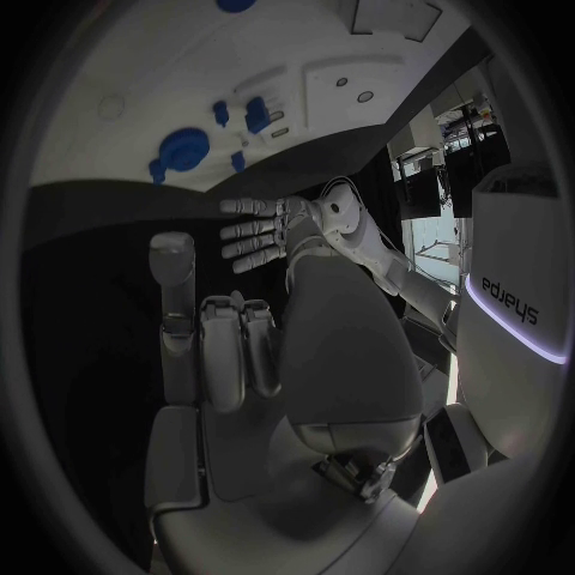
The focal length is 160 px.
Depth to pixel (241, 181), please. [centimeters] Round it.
Maybe 34 centimeters.

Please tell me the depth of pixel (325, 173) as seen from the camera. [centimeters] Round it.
It's about 49 centimeters away.

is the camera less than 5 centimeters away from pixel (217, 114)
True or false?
false

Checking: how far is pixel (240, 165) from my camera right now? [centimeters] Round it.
It's 22 centimeters away.

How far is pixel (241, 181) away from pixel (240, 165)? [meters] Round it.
That's roughly 0.14 meters.

